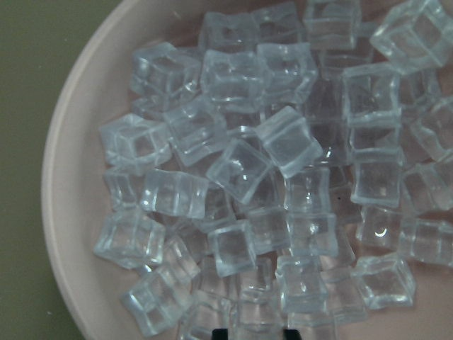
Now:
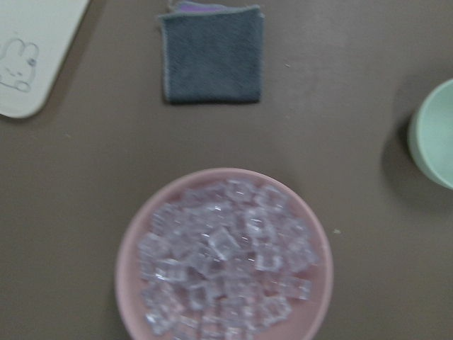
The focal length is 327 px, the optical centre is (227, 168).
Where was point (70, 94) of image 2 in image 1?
out of view
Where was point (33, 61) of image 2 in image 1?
out of view
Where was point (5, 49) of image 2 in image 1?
out of view
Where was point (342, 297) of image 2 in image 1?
out of view
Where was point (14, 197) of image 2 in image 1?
out of view
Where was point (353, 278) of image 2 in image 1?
out of view
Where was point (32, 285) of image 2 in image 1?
out of view
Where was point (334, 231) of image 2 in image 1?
out of view
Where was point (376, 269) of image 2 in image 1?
out of view
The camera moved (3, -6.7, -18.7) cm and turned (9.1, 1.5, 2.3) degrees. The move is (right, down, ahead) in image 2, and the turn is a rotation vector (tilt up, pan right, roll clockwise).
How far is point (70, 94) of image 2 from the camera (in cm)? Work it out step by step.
In image 1: out of view, so can't triangulate
Depth ~ 41.8 cm
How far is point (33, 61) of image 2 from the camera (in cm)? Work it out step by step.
In image 1: out of view, so can't triangulate
Depth ~ 42.1 cm
